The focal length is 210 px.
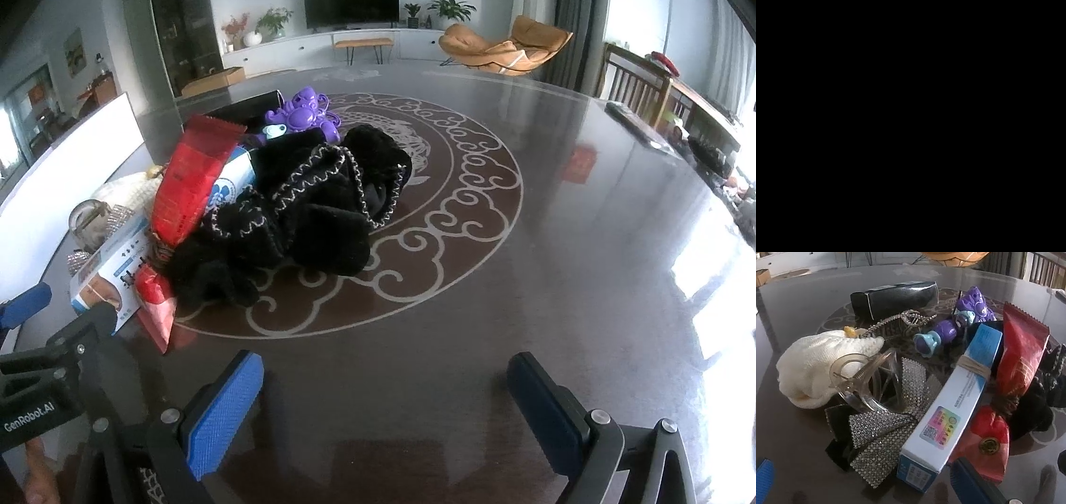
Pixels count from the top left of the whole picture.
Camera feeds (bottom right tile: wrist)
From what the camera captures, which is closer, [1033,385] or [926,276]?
[1033,385]

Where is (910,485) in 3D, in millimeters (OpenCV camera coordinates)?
(3, 71, 128)

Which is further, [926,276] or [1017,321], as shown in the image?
[926,276]

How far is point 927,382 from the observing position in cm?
14.7

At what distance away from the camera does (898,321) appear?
234 mm

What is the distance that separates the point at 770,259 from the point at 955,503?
3.245 meters

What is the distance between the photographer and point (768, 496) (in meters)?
0.106

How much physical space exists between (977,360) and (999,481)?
91 millimetres

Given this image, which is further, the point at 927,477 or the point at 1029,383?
the point at 1029,383

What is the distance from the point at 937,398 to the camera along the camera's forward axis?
130 millimetres

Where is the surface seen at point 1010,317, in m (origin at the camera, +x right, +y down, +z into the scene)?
(0.081, -0.049, 0.149)

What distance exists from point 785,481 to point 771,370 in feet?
0.449

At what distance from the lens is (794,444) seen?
13.9 cm

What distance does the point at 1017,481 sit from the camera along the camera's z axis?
133 mm

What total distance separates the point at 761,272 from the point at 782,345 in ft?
9.321

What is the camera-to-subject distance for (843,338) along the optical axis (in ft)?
0.572

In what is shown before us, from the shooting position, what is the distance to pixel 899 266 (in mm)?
527
